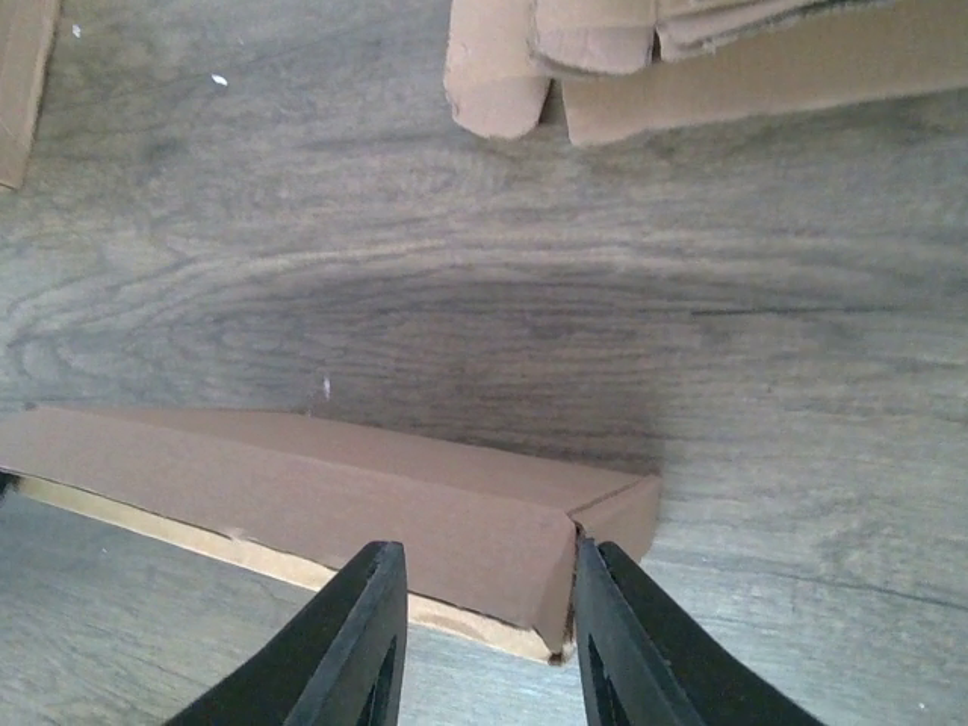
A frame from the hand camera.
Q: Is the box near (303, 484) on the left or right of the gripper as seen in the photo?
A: Left
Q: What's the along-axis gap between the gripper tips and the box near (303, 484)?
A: 2.5 in
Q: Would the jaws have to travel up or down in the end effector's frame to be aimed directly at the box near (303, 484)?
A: Down
